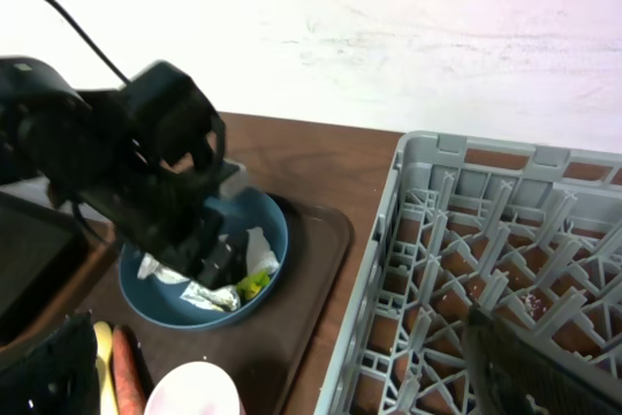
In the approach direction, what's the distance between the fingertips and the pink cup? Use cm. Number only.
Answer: 13.6
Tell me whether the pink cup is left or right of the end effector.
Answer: left
